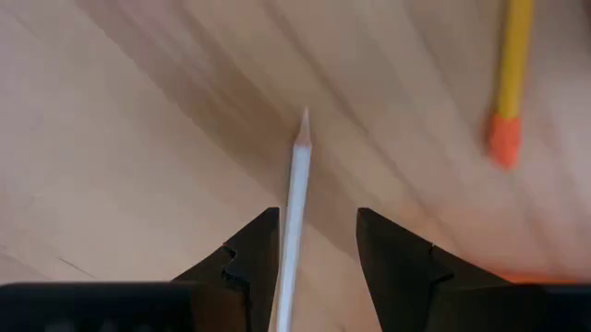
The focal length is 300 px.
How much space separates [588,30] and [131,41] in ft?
0.578

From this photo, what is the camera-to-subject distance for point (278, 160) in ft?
0.430

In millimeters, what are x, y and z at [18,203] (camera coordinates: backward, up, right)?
(-129, -16, -120)

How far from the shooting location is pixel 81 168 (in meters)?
0.125

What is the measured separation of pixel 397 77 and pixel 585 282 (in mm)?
192

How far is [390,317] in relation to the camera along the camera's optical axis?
7.9 centimetres

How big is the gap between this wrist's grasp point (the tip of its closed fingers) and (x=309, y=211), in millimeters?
35

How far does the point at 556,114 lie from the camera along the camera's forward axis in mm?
133

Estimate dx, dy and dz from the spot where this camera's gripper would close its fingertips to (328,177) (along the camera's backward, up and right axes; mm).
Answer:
(-28, 14, 5)

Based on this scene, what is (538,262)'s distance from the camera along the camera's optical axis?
173 millimetres

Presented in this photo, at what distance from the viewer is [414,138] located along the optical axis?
0.132m

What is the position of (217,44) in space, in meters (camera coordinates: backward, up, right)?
(-0.110, 0.045, -0.028)

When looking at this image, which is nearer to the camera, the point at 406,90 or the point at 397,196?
the point at 406,90

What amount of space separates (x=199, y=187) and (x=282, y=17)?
7.8 cm

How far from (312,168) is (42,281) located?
0.470 ft

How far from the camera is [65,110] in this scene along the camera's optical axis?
115 mm

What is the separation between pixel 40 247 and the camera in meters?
0.140

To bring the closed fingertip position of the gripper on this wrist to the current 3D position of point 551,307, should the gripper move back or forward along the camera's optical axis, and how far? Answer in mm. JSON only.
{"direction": "back", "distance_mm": 73}

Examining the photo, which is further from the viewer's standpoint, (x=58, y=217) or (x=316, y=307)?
(x=316, y=307)

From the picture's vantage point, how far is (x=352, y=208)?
14.5 cm

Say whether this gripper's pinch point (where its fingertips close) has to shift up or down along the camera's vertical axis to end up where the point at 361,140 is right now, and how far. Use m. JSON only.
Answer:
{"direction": "up", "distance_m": 0.030}

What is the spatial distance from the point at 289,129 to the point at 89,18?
0.266 ft

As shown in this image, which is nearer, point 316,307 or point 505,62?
point 505,62

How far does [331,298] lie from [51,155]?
153 mm

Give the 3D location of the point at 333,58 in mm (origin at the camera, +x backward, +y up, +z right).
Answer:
(-115, 42, 16)
